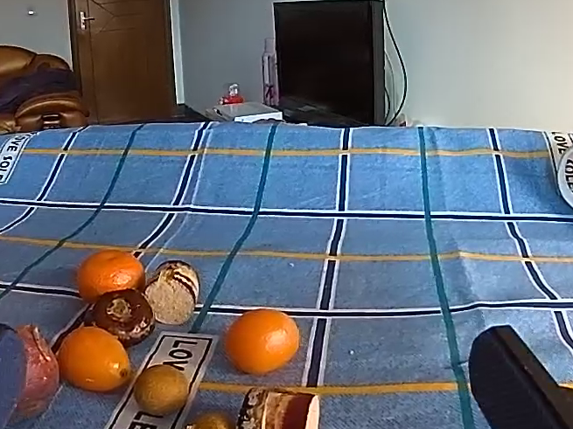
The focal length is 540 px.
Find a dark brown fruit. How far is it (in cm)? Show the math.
Location: (120, 311)
Endpoints: (99, 297), (151, 331)
Size in pixels = sqrt((151 - 99)^2 + (331 - 297)^2) = 62 px
True size ≈ 3.8 cm
Depth = focal length * true size / size in pixels = 540 * 3.8 / 62 = 33.1 cm
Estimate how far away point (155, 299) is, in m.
0.333
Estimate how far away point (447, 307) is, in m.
0.323
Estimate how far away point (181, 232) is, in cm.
47.3
